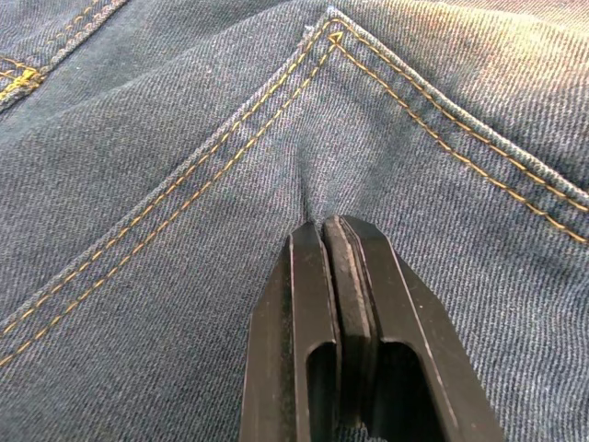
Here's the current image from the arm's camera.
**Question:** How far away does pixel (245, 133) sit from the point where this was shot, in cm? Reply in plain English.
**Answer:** Its depth is about 9.8 centimetres.

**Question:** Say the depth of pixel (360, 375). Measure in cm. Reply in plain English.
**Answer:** Approximately 6.1 centimetres.

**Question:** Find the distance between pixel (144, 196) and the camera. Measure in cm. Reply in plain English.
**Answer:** The camera is 9.5 centimetres from pixel (144, 196).

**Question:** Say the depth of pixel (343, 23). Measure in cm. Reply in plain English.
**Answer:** I'd say 10.3 centimetres.

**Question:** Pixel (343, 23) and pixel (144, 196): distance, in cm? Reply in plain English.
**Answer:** Somewhere around 7.4 centimetres.

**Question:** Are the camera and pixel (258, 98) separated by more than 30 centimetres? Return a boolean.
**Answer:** False

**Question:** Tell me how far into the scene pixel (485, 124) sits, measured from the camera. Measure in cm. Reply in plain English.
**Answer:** That's 8.7 centimetres.

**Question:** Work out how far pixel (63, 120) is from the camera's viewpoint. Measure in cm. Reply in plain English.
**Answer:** It's 9.7 centimetres away.

